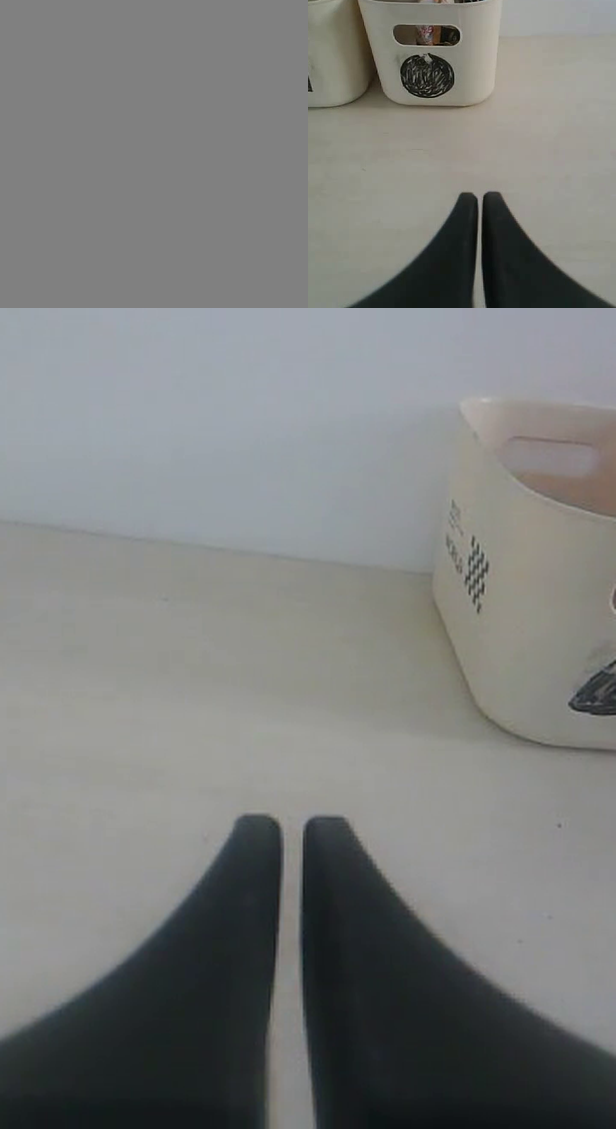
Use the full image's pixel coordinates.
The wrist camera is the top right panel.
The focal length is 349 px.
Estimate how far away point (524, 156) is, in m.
0.393
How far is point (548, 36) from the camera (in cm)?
67.7
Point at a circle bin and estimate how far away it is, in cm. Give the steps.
Pixel: (475, 52)
Endpoints: (369, 37), (498, 37)
Apparent size = 498 - 369 = 129 px
Real size ~ 15.6 cm
Depth = focal length * real size / apparent size = 349 * 15.6 / 129 = 42.2 cm
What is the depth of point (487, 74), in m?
0.455
